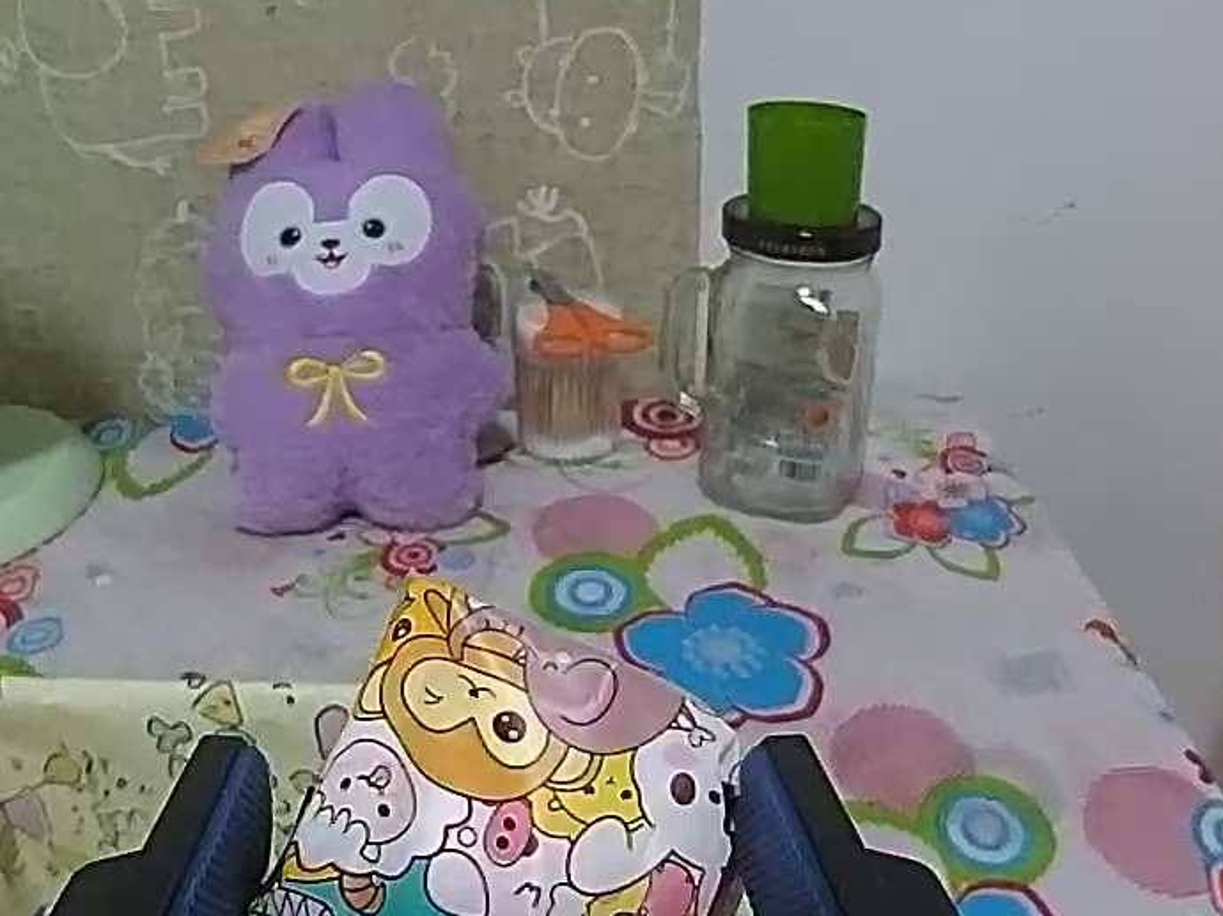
A vertical line starts at the photo's centre and slides sideways. To cross the plush toy before reaching a side edge, which way should it slide, left or right?

left

After a vertical flip of this frame, where would the plush toy appear: right or left?

left

